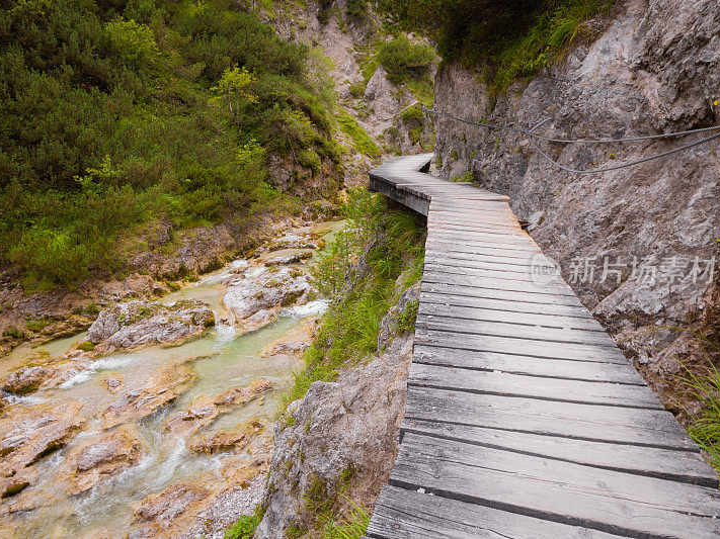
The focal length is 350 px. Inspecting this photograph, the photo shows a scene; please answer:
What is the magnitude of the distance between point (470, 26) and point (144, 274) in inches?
457

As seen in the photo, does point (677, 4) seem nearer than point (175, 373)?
Yes

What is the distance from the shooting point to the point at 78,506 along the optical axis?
5.07 m

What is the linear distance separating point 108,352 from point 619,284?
406 inches

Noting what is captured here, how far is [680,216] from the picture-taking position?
3610 millimetres

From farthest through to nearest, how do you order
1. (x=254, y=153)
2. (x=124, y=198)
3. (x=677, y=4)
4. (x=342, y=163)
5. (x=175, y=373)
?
(x=342, y=163) > (x=254, y=153) > (x=124, y=198) > (x=175, y=373) > (x=677, y=4)

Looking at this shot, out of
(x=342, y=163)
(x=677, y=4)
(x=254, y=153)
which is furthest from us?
(x=342, y=163)

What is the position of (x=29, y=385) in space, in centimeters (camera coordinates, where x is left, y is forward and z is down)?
(695, 723, 245)

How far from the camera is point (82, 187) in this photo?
1166 centimetres

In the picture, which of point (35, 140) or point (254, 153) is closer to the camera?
point (35, 140)

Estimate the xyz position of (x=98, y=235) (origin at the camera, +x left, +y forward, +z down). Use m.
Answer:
(8.28, 10.95, -1.09)

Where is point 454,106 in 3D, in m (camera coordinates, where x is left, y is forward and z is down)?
(-2.39, 9.07, -4.15)

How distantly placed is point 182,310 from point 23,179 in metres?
6.78

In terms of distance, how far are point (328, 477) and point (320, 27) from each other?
41866mm

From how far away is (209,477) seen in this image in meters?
5.53

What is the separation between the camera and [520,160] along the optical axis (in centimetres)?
650

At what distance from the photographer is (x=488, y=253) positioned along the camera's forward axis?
4.57 meters

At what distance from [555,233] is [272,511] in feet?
16.7

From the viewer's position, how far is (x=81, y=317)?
32.1 feet

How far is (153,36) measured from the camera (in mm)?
17442

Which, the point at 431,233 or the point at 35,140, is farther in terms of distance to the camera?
the point at 35,140

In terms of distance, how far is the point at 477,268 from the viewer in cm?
415

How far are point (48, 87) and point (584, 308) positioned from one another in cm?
1728
